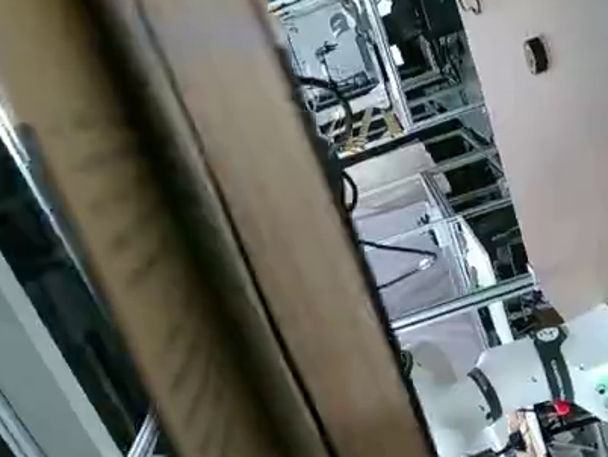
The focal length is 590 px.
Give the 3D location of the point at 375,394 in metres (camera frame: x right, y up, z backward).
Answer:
(0.015, -0.034, -0.118)

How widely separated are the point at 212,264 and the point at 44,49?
0.06m

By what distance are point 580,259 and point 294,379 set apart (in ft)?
3.48

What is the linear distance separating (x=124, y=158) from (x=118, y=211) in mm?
15

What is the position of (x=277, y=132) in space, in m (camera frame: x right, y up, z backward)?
(-0.004, 0.016, -0.099)

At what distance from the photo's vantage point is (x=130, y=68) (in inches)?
4.43

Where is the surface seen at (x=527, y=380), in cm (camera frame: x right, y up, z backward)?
(35.7, -24.4, -90.0)

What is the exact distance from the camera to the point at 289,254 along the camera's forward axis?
0.11 metres

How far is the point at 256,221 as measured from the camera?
109mm

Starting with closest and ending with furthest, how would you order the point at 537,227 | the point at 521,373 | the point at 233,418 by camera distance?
the point at 233,418 → the point at 521,373 → the point at 537,227

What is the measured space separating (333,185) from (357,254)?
0.052ft

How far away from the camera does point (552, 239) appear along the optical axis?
121.3cm

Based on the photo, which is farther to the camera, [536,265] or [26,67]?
[536,265]

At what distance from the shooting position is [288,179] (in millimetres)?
102

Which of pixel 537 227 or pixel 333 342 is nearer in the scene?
pixel 333 342

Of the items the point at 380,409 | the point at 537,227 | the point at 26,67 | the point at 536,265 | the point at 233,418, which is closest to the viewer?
the point at 26,67

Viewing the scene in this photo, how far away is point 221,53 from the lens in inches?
3.80

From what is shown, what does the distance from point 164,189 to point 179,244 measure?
0.01 meters

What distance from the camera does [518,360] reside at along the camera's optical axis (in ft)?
3.00

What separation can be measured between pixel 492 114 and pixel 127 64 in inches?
54.97

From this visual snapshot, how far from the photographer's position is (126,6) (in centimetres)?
9.9

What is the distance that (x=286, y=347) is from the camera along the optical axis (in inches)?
4.63

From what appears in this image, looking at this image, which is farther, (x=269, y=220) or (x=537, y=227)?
(x=537, y=227)
